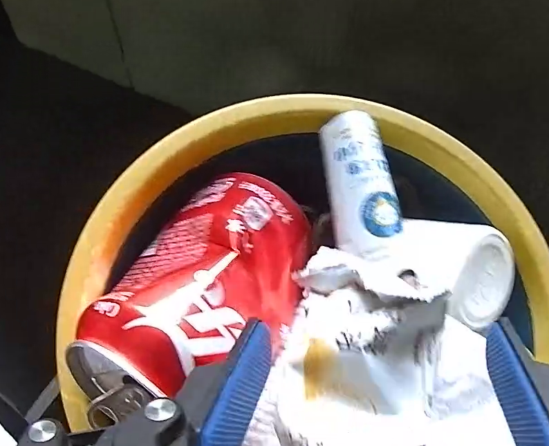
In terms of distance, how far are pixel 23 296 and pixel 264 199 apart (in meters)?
0.781

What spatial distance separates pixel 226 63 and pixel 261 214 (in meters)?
0.546

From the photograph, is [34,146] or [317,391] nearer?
[317,391]

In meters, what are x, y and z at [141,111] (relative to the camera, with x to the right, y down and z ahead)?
(-0.299, -0.235, 0.875)

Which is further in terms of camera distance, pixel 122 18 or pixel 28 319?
pixel 28 319

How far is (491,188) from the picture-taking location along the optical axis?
0.182 m

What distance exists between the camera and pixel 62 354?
0.467 feet

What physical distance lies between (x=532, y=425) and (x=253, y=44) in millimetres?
589

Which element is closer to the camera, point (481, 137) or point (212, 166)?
point (212, 166)

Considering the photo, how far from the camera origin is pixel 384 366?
12.0 cm

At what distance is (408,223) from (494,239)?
1.49 inches

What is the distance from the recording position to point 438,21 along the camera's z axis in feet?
1.287

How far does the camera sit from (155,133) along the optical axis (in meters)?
0.860

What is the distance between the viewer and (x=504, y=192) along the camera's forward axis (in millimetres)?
181

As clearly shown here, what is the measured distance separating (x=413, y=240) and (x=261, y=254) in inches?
2.32

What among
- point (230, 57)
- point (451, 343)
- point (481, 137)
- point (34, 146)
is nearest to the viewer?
point (451, 343)

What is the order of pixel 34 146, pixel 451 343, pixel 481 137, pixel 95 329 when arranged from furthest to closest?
pixel 34 146 > pixel 481 137 > pixel 451 343 > pixel 95 329

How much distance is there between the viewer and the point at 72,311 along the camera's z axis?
14.8 centimetres

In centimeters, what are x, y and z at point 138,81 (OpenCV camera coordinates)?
(-29.4, -28.5, 81.8)

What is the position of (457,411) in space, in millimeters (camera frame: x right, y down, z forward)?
(64, 71, 135)

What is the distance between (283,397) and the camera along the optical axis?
0.396 feet

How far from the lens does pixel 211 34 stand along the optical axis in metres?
0.589
